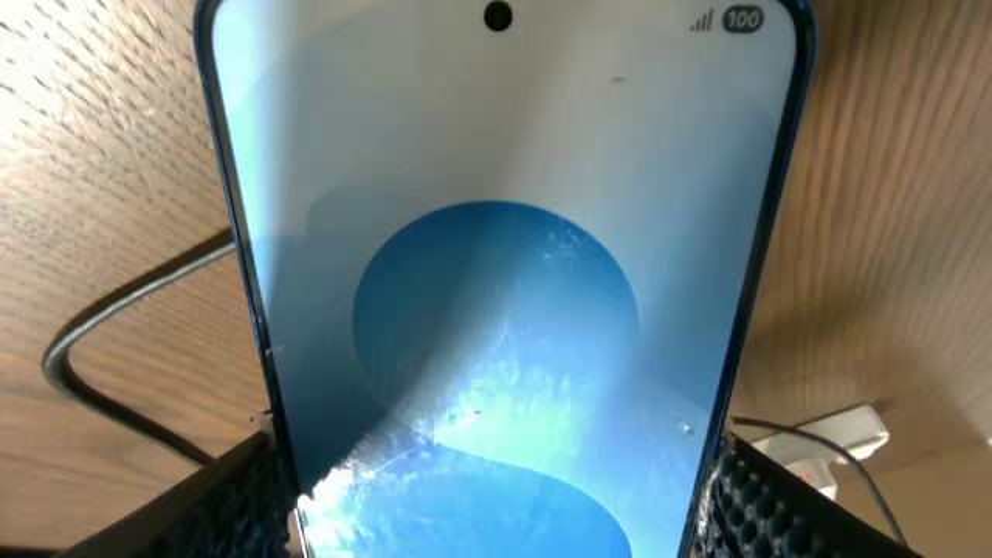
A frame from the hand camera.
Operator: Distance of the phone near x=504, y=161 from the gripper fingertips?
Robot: 0.058 m
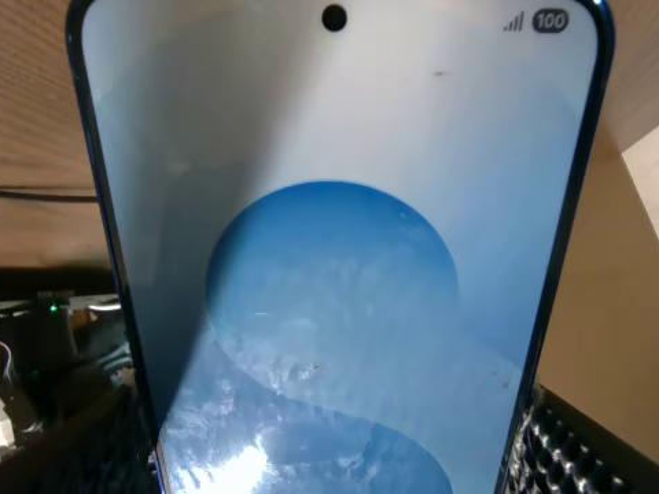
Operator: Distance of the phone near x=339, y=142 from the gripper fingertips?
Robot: 0.058 m
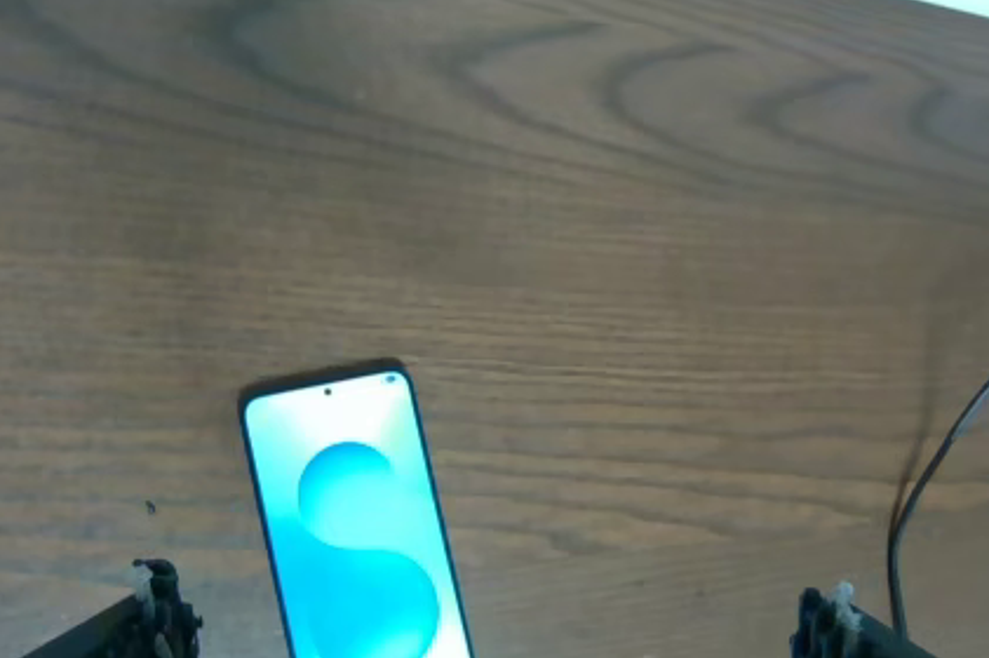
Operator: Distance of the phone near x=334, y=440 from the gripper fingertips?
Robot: 0.240 m
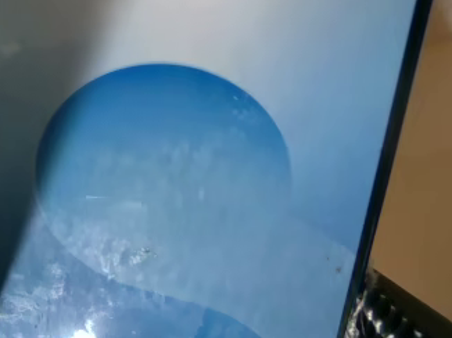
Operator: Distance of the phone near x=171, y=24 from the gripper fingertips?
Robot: 0.058 m
